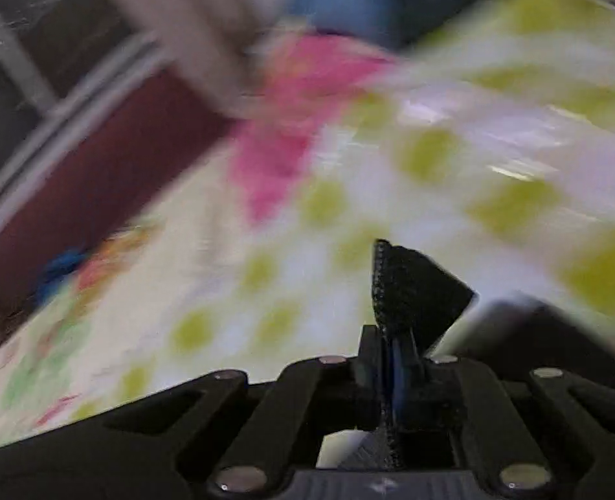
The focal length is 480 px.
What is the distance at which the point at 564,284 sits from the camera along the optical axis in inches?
9.71

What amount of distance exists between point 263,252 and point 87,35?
209.5cm

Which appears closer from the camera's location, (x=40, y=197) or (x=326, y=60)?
(x=326, y=60)

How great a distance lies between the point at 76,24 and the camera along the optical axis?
2014mm

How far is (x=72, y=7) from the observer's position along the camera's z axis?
1974mm

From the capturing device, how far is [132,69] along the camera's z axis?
195.6 centimetres

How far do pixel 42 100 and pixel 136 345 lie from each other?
2082 mm

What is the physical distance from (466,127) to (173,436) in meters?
0.373

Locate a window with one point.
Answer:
(1, 34)

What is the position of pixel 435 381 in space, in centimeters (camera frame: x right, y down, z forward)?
(2.6, 2.7, 9.5)

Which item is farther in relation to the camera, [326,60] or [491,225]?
[326,60]

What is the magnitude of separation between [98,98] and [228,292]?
1831mm

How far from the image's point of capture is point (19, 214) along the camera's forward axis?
2.032 metres

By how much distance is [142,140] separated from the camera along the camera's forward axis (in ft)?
6.531

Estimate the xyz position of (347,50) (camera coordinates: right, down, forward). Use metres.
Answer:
(0.047, -0.262, 0.599)

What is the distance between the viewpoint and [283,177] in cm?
61.9

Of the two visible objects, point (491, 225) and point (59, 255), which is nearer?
point (491, 225)

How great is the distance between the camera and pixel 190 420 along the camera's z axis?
2.92 inches
